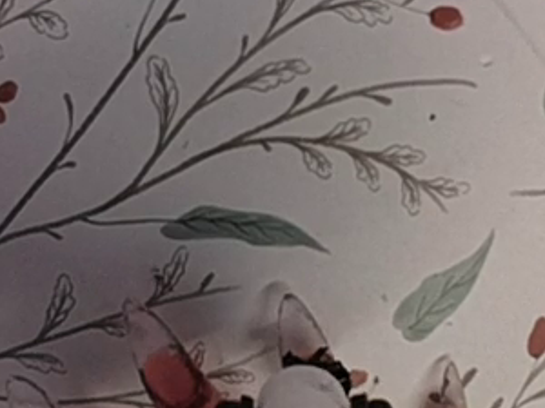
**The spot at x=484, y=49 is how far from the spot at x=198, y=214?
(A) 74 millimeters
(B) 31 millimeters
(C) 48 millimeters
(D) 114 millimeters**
(A) 74 millimeters

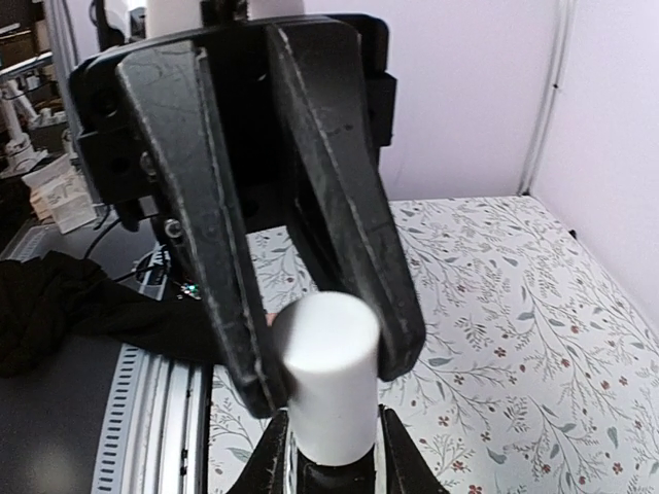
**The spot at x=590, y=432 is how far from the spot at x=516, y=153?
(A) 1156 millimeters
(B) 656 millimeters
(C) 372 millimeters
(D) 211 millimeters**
(B) 656 millimeters

